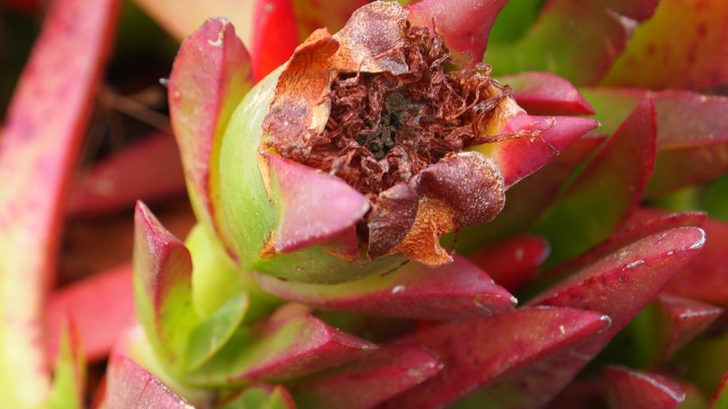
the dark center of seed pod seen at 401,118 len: 0.8 inches
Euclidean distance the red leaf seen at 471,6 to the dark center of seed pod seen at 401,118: 0.6 inches
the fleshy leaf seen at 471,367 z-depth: 6.7 inches
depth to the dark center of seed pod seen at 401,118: 5.9 inches
